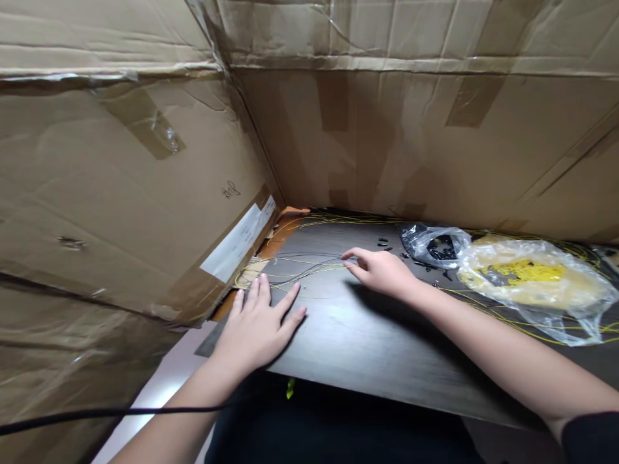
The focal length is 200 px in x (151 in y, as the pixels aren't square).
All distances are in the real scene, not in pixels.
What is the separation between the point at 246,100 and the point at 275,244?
399 mm

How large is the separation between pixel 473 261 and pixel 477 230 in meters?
0.174

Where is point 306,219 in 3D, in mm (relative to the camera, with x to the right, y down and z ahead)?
(-5, -48, 608)

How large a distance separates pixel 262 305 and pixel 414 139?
48.8 cm

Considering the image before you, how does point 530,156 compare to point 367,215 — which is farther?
point 367,215

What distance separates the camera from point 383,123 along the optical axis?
1.175 feet

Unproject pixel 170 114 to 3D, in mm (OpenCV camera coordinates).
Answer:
(-164, -190, 292)

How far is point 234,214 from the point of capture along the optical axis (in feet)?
1.409

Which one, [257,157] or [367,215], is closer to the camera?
[257,157]

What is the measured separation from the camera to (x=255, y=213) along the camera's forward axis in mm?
497

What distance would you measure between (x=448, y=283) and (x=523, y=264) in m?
0.195

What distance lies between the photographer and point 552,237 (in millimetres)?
399

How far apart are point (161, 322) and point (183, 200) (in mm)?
239

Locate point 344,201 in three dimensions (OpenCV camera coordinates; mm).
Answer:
(106, -121, 593)

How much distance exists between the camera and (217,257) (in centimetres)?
40.5

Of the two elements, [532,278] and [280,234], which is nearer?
[532,278]

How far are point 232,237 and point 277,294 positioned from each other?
0.557 ft

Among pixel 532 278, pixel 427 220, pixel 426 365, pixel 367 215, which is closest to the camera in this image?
pixel 426 365

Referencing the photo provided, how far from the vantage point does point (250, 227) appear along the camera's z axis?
0.484m

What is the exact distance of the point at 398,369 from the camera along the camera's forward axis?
26.5 centimetres

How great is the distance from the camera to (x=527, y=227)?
400mm

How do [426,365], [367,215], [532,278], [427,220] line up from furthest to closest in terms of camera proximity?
[367,215]
[427,220]
[532,278]
[426,365]

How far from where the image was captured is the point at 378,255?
31.5 centimetres
